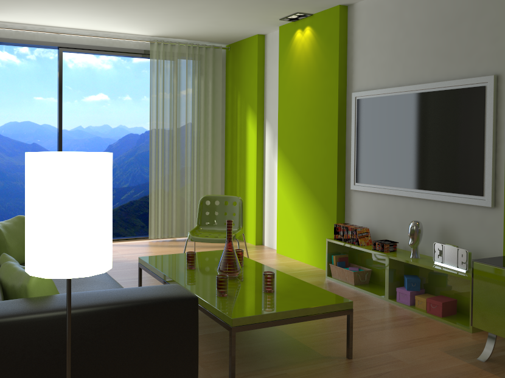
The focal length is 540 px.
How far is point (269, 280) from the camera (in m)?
3.36
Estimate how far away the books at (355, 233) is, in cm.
495.6
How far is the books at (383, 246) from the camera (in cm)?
458.7
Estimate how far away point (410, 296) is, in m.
4.25
